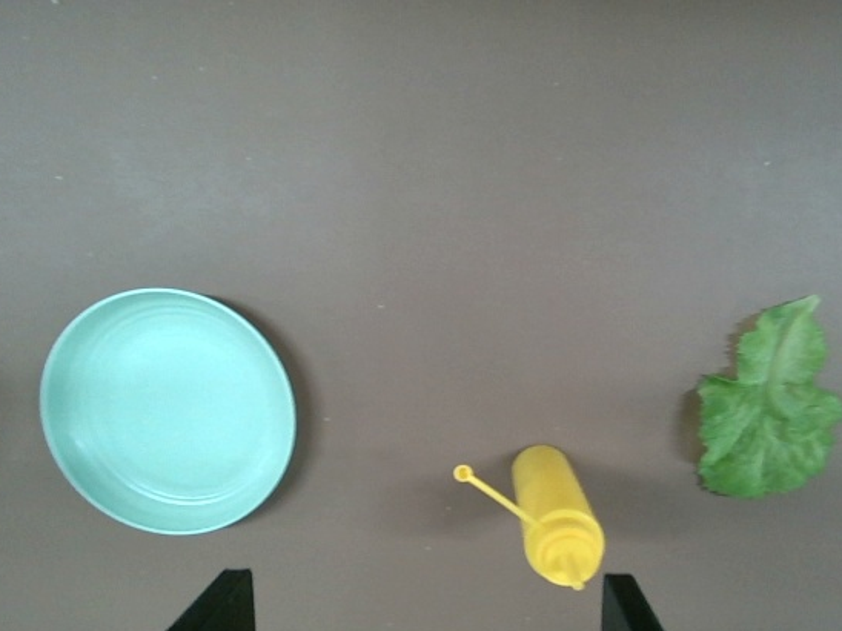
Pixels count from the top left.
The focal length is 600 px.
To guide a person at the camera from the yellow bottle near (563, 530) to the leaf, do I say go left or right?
Right.
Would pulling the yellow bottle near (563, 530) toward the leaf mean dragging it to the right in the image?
Yes.
